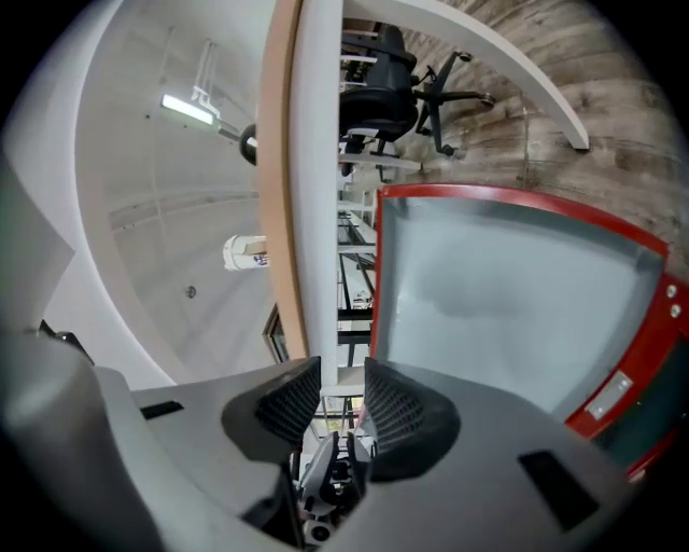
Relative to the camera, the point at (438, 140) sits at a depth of 683 mm.
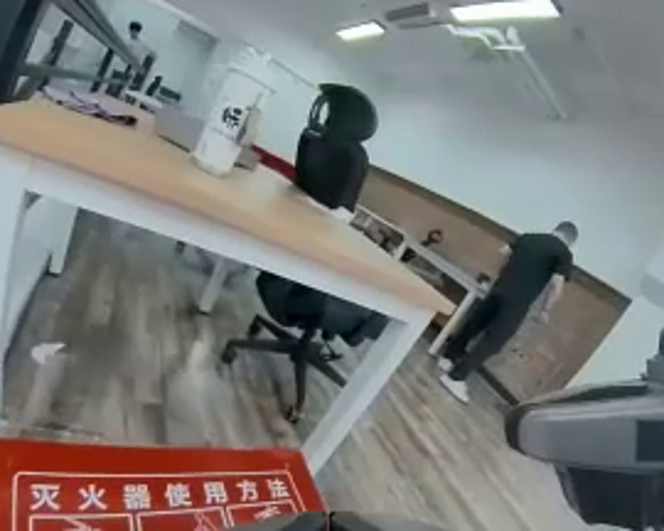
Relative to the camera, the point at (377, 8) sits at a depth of 4819 mm.
